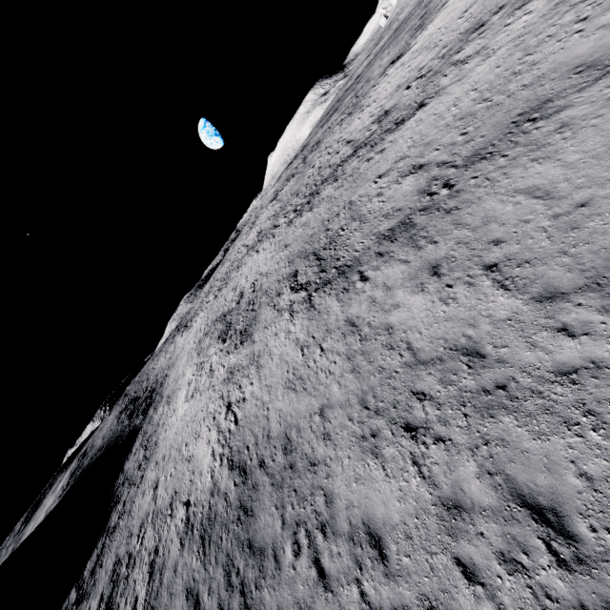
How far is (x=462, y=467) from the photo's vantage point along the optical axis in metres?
7.52

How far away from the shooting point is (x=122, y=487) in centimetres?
3206

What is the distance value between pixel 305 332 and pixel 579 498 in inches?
507

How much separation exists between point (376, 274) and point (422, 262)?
263 centimetres

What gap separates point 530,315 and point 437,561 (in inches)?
254

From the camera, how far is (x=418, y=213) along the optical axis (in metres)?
14.9

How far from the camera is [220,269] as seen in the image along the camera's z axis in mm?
76938

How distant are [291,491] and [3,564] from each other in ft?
185

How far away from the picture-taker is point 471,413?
8047 mm

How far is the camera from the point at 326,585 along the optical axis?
8.47m

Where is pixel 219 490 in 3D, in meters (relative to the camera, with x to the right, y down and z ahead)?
(-4.26, 9.25, 15.23)

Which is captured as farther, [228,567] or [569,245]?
[228,567]

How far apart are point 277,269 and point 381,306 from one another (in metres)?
17.0

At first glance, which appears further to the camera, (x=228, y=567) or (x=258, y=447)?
(x=258, y=447)

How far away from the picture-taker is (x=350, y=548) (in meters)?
8.53

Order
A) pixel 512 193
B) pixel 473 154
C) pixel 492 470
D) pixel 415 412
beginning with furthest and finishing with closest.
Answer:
pixel 473 154 → pixel 512 193 → pixel 415 412 → pixel 492 470

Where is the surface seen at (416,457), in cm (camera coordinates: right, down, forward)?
(312, 426, 850)

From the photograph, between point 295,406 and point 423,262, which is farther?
point 295,406

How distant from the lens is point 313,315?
701 inches

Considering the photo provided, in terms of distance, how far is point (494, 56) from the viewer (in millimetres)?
16969

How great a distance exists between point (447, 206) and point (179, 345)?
5933 cm

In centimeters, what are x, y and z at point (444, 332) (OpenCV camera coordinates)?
(461, 90, 1007)

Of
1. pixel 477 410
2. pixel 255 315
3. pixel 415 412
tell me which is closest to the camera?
pixel 477 410
